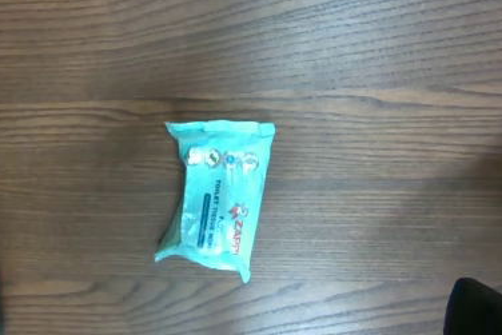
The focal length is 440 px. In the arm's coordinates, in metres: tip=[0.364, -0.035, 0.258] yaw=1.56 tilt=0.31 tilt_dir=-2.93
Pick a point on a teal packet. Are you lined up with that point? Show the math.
Teal packet: at (224, 147)
Where the gripper would land: (233, 142)
Offset right in the image ≈ -0.006 m
Offset up in the image ≈ -0.004 m
Image right, in the arm's axes = (cos(yaw), sin(yaw)) = (cos(1.56), sin(1.56)) = (0.011, 1.000)
Image up, in the arm's axes = (-sin(yaw), cos(yaw)) = (-1.000, 0.011)
Move = offset right × image right + offset up × image up = -0.006 × (0.011, 1.000) + (-0.004) × (-1.000, 0.011) = (0.004, -0.006) m
Goal = tip + move = (0.364, -0.035) + (0.004, -0.006) = (0.368, -0.041) m
Length of the move = √(0.004² + (-0.006)²) = 0.007 m
Lined up (within 0.02 m)? 0.007 < 0.02, so yes
